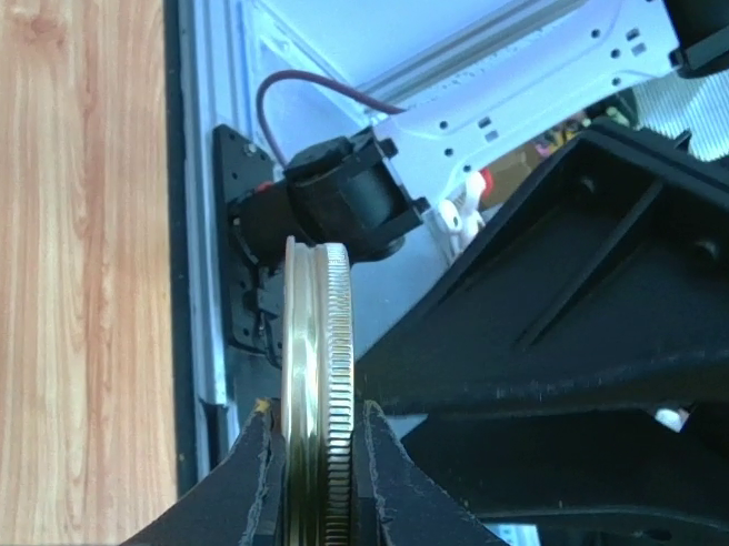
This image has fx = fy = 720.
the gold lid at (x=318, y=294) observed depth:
134 mm
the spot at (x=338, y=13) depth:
796 mm
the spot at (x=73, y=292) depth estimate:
420 mm
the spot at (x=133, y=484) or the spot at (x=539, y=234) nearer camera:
the spot at (x=539, y=234)
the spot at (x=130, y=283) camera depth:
463 mm
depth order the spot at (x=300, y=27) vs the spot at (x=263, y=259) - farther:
the spot at (x=300, y=27)
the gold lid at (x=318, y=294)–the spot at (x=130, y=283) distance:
360 mm
